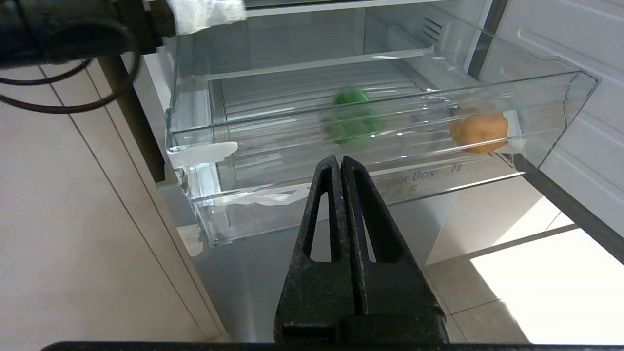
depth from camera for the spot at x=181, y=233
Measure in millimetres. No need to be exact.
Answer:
443
